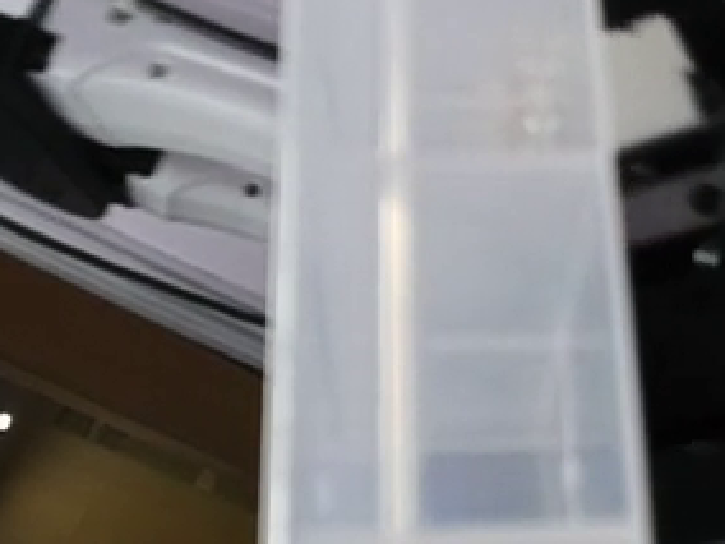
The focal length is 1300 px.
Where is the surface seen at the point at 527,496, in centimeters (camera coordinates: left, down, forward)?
(-1.2, 1.6, 9.2)

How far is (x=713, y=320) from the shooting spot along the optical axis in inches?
8.20

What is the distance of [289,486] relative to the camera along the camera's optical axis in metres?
0.093

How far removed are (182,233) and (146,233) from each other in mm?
24

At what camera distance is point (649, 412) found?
0.218 metres

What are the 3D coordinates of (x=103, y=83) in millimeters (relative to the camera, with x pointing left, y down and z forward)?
(79, -57, 391)

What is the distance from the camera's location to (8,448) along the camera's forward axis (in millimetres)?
6133

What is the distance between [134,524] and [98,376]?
14.625ft

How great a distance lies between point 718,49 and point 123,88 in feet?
0.759

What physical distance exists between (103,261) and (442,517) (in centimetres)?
73.3

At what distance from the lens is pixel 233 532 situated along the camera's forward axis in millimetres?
6047

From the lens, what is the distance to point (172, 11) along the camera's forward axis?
39.1cm

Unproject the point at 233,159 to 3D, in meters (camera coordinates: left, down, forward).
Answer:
(0.040, -0.035, 0.403)

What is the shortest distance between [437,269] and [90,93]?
12.46 inches

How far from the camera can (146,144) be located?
0.416 metres

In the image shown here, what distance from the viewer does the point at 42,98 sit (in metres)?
0.404

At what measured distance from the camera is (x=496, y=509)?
3.60 inches

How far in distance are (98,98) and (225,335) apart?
1.421ft
